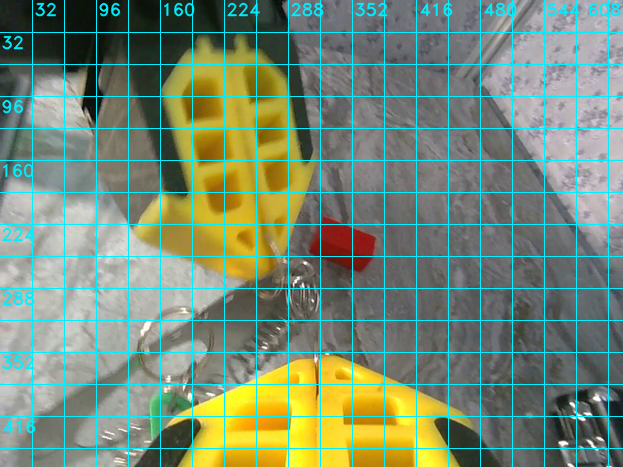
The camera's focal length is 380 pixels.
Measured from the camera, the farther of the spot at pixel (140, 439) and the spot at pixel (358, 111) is the spot at pixel (358, 111).
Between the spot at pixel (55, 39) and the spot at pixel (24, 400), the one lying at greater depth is the spot at pixel (24, 400).
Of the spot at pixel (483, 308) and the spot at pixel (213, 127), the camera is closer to the spot at pixel (213, 127).
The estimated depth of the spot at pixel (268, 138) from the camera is 4.5 inches.
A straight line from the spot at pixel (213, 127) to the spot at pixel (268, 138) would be 0.9 inches long.
